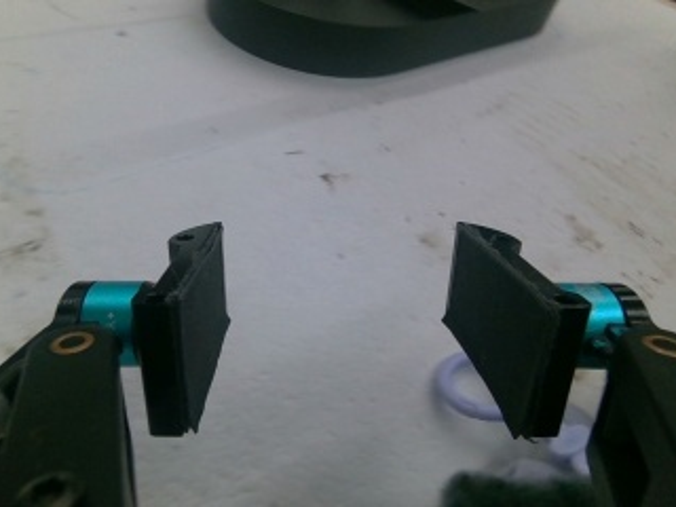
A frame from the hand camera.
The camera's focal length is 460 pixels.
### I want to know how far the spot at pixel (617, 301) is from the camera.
approximately 3.4 in

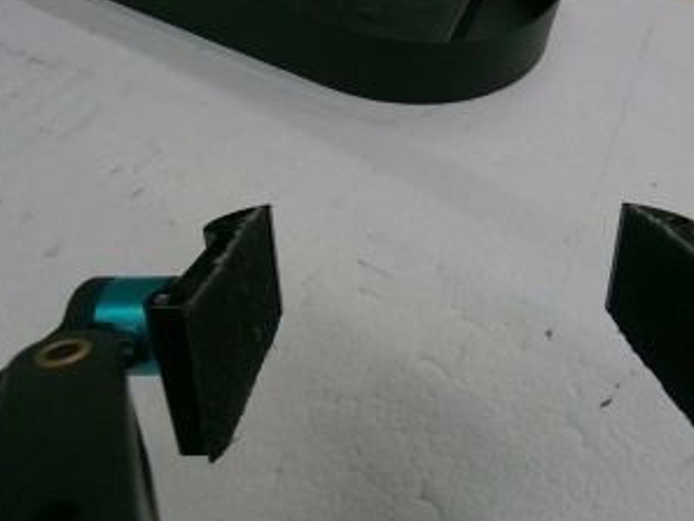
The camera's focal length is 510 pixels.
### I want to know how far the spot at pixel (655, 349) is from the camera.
approximately 3.5 in

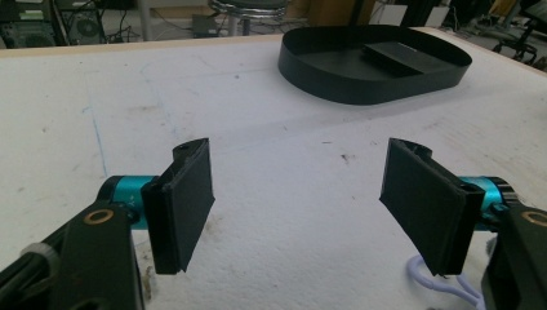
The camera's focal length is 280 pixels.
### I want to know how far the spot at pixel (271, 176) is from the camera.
approximately 8.1 in

